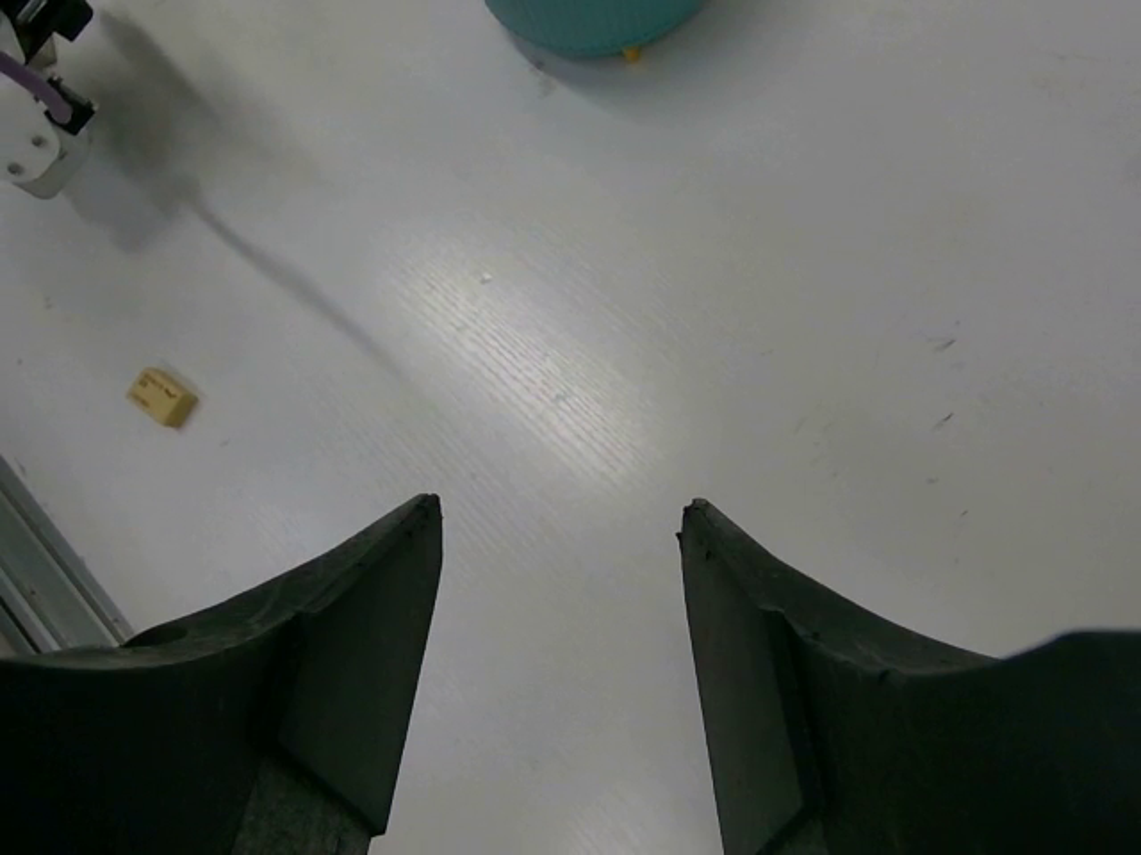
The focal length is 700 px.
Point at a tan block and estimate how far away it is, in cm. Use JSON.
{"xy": [163, 398], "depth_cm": 39.4}
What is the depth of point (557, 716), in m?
0.334
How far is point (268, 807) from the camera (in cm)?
7.2
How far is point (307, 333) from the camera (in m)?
0.395
